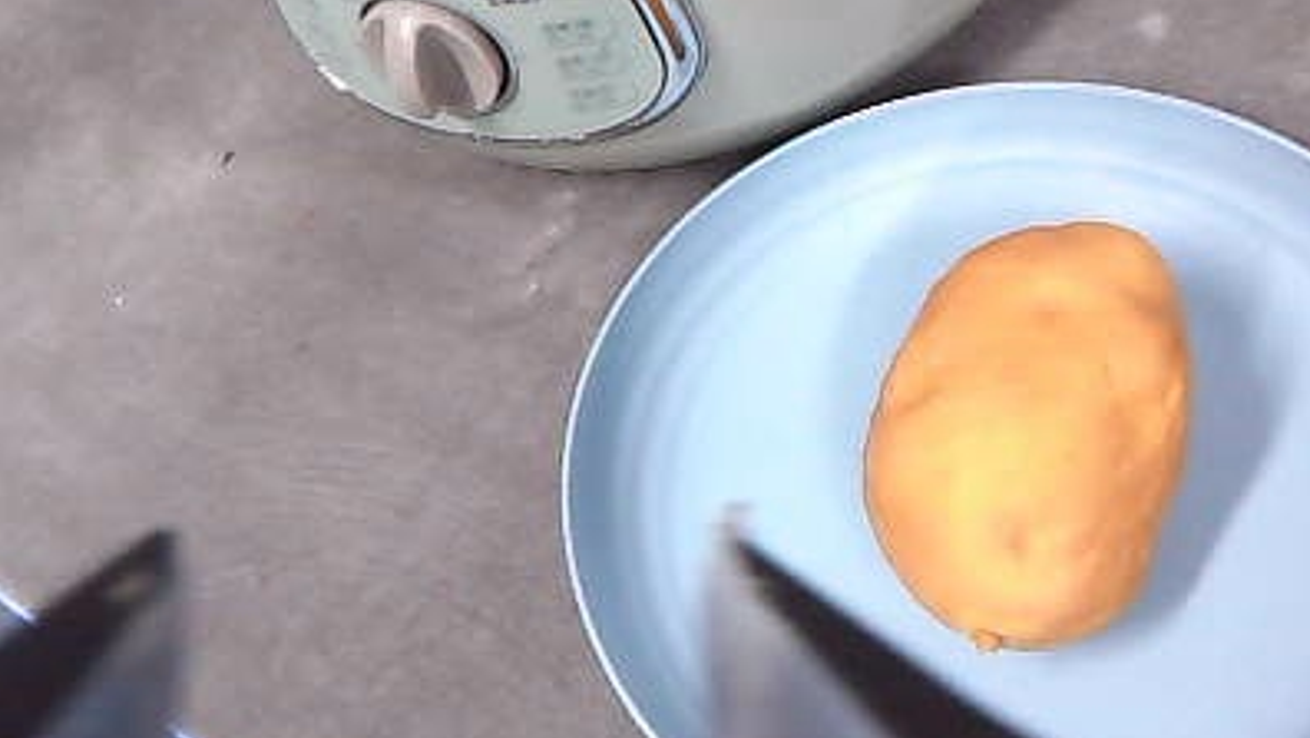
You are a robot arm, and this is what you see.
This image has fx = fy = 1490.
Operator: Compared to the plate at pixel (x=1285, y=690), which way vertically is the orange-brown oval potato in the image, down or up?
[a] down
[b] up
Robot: [b] up
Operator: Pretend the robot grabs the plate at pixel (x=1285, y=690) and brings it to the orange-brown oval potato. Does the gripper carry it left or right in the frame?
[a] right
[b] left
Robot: [b] left
